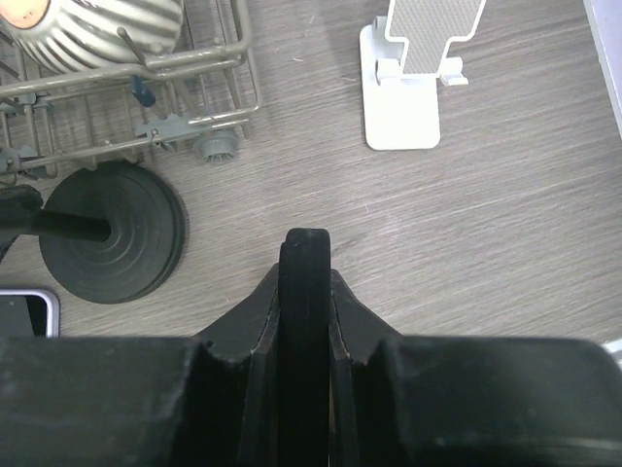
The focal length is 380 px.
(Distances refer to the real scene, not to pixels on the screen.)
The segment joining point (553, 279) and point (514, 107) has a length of 0.16 m.
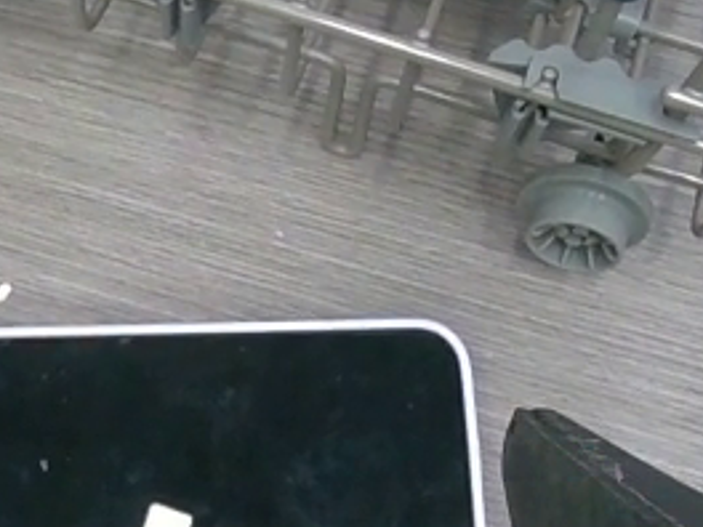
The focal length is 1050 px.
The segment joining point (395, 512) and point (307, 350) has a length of 0.05 m.
